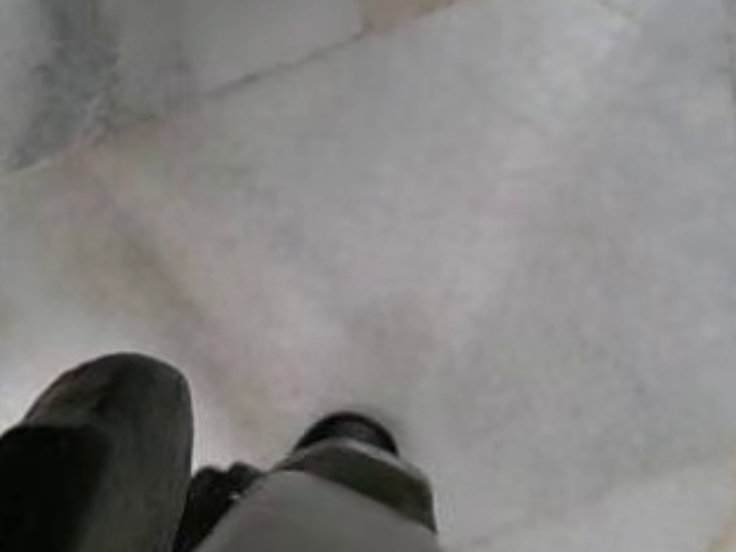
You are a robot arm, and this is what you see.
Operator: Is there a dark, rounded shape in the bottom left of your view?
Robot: Yes, there is.
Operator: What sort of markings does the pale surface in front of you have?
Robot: It has soft, cloudy patches and faint streaks, with a darker grey mottled area in the top left.
Operator: Judge whether the spot at [145, 83] lies more than 0.2 m away from the camera.
Robot: Yes.
Operator: How far does the marble floor @ [531, 166] sit from the spot at [581, 90] in meters?
Robot: Approximately 0.055 m.
Operator: Estimate the camera's range to the marble floor @ [531, 166]. Give it in meters.
Robot: Approximately 0.585 m.
Operator: Along the viewing direction, how far away is the spot at [175, 248] in meters?
Robot: Approximately 0.590 m.
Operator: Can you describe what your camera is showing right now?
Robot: I'm looking at a pale grey surface that looks like a stone floor, with seams between its slabs. Dark and grey parts, probably of my gripper, show along the bottom edge. I don't see any separate objects lying on the surface.
